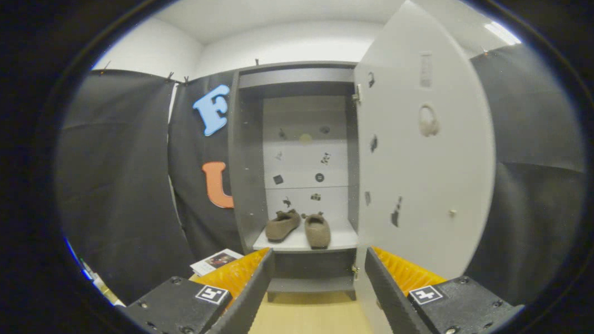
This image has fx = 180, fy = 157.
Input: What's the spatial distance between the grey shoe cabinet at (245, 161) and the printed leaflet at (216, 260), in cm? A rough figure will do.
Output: Around 58cm, point to point.
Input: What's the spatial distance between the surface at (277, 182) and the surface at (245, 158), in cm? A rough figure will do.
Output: Around 23cm, point to point.
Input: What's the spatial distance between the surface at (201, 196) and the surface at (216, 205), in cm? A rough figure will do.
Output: Around 12cm, point to point.
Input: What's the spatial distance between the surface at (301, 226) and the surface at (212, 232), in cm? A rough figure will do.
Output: Around 61cm, point to point.
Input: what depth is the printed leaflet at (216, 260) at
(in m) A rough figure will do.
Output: It's about 0.67m away.
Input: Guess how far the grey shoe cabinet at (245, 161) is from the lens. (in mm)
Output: 563mm, roughly.
